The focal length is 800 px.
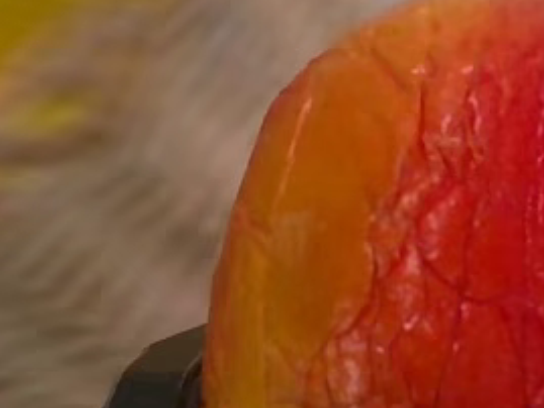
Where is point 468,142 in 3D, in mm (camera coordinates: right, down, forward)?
(16, -5, 63)

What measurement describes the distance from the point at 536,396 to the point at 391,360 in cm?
1.1

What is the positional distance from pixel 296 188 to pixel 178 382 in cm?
2.0

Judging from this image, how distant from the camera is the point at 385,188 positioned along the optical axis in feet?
0.204

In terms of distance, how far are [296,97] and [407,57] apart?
10mm

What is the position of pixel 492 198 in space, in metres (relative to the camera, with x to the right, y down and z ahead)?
(0.017, 0.000, 0.061)

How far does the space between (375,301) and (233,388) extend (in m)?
0.013

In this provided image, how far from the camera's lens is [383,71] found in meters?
0.067

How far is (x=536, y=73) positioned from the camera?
66 mm

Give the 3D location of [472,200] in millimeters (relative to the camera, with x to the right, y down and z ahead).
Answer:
(16, 0, 61)

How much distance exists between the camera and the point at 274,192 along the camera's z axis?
0.065m

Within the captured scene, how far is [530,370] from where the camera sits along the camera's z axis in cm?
5.8

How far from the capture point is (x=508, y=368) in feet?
0.189

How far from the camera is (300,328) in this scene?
0.198 ft

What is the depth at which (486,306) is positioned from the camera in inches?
2.31

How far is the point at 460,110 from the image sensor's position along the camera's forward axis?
0.209ft
